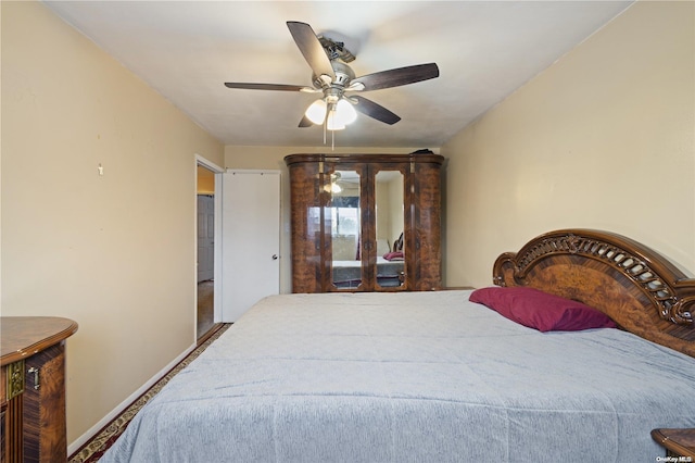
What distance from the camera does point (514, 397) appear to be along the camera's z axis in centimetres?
93

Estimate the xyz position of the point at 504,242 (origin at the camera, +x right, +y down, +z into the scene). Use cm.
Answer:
(137, 10, 258)

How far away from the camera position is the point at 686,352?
123 cm

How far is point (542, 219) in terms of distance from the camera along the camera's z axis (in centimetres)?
213

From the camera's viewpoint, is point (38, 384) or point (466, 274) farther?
point (466, 274)

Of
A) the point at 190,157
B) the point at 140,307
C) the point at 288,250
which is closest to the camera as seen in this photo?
the point at 140,307

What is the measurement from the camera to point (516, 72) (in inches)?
83.0

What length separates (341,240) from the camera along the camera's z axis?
11.6ft

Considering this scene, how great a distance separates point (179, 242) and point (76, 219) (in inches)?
47.2

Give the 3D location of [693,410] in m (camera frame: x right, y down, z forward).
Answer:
(1.09, 0.57, 0.94)

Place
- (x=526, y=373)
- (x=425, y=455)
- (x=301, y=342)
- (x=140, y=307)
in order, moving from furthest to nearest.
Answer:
(x=140, y=307) > (x=301, y=342) > (x=526, y=373) > (x=425, y=455)

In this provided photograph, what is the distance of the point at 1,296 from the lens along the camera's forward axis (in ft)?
4.24

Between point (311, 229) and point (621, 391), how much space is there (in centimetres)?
285

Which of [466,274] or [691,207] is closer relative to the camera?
[691,207]

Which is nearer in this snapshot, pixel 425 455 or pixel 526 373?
pixel 425 455

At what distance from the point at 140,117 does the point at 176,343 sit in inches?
79.0

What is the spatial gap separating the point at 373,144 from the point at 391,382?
11.0 feet

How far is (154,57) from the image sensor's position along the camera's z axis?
191 centimetres

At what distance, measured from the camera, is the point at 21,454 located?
3.18 feet

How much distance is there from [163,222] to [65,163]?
101 cm

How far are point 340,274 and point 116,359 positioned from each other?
2143mm

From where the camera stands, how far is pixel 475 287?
3.09 m

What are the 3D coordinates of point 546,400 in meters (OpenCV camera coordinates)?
(0.62, 0.53, 0.92)
